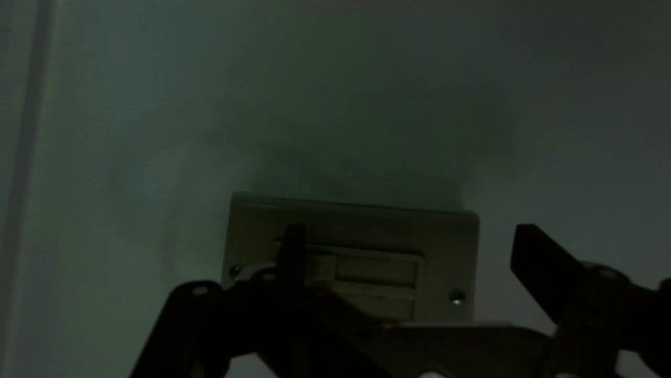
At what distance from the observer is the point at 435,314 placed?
169 mm

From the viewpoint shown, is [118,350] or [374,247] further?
[118,350]

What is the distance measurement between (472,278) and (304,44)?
14.9 centimetres

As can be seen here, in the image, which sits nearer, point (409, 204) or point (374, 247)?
point (374, 247)

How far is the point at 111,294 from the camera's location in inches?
8.65

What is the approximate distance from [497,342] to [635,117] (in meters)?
0.176

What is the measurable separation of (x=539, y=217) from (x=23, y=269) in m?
0.291

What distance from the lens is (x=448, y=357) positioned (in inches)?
3.34

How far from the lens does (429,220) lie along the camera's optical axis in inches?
6.73

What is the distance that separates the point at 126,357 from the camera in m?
0.219

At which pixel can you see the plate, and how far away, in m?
(445, 251), 0.170 m

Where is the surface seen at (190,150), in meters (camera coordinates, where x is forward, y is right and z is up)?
(0.217, -0.083, 0.023)

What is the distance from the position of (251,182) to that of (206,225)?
0.035 metres

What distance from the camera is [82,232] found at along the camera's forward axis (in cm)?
22.1

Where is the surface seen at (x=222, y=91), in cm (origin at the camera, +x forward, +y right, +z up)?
(21.6, -6.5, 5.6)

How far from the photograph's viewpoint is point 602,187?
0.659ft

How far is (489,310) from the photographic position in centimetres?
20.4
